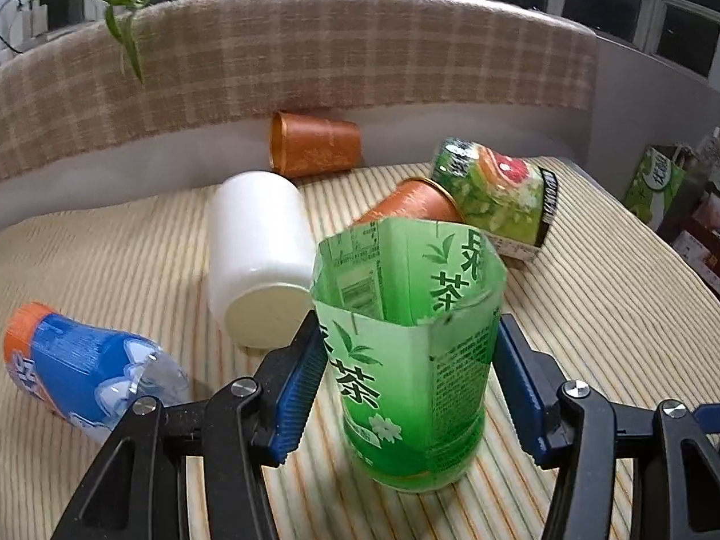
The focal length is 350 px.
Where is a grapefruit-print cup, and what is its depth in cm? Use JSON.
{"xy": [492, 201], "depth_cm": 24.8}
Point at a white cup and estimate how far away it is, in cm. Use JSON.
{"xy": [258, 258], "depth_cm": 16.8}
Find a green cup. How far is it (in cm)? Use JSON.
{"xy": [412, 356], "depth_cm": 8.7}
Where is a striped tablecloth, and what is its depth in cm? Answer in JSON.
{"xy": [607, 304], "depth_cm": 26.2}
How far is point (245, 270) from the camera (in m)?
0.163
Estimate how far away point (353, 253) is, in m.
0.117
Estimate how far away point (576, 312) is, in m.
0.253
